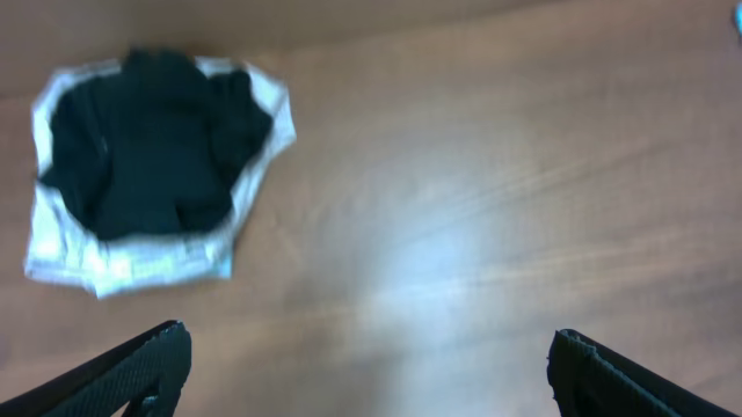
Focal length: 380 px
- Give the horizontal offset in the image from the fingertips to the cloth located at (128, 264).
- left: 26.3 cm
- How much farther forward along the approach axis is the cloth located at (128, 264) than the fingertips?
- 26.4 cm
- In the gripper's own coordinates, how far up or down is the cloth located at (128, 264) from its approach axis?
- down: 15.9 cm
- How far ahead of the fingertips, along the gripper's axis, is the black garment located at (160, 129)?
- 29.4 cm
